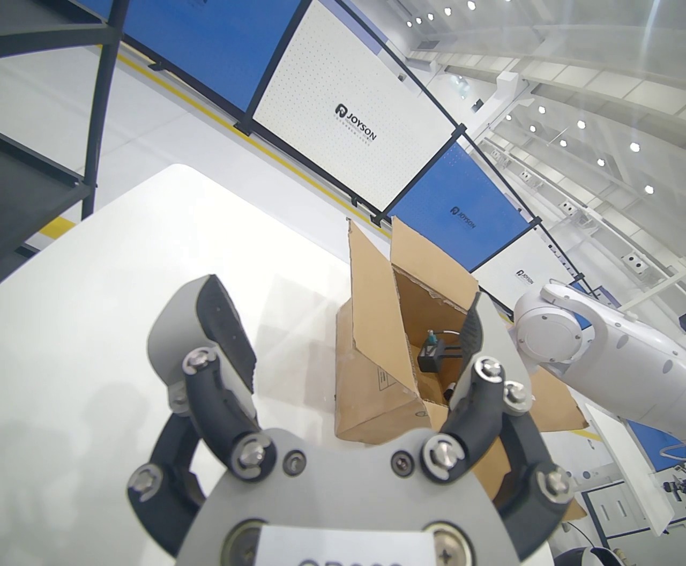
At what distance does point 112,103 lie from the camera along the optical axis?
1.295m

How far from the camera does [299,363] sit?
40.3cm

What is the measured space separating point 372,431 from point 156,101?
2.253 metres

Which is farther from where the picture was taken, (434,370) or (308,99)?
(308,99)

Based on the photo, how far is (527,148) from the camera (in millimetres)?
5848

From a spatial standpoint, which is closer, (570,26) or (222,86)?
(222,86)

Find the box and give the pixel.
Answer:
(370, 348)

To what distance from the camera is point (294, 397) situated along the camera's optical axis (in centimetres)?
36.4

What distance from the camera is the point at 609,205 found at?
5374mm

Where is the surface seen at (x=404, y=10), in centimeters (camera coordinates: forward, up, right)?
(474.1, 546.5, 109.1)

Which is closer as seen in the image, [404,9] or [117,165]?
[117,165]

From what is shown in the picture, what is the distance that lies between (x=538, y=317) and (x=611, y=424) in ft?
5.536

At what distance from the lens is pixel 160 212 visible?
0.398 meters

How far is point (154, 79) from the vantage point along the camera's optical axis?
1693 mm

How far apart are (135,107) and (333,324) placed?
1.886 metres

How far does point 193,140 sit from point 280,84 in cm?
81.8

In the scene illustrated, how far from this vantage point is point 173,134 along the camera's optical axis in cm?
148.0

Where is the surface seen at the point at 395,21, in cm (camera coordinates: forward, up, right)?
(480.7, 526.5, 92.2)
